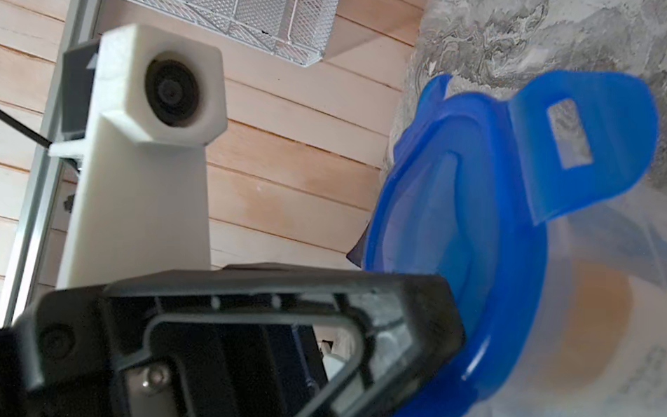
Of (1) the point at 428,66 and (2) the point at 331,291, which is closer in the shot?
(2) the point at 331,291

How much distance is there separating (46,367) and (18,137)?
653 millimetres

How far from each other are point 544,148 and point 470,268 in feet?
0.097

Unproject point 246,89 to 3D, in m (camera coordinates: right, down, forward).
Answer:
(-0.121, -0.159, 0.685)

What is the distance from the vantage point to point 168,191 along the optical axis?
14.9 cm

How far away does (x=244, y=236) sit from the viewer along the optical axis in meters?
0.715

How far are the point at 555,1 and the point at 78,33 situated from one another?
57.2cm

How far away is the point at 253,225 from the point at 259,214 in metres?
0.017

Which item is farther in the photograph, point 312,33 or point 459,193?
point 312,33

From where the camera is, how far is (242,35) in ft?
2.092

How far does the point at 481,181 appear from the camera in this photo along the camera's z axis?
3.88 inches

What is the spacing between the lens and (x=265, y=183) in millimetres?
707

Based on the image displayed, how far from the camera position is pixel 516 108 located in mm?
89

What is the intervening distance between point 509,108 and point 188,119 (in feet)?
0.322

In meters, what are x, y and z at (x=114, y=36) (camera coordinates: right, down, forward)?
(-0.061, -0.045, 0.139)

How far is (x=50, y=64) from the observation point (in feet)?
2.118

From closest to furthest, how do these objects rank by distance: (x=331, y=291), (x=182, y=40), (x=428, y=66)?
(x=331, y=291)
(x=182, y=40)
(x=428, y=66)

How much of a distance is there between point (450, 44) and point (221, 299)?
0.500 meters

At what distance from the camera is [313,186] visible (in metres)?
0.716

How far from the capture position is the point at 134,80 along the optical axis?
0.446 ft

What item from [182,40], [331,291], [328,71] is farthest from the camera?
[328,71]

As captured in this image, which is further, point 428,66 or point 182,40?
point 428,66

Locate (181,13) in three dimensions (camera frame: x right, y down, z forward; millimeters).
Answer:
(-191, -233, 623)
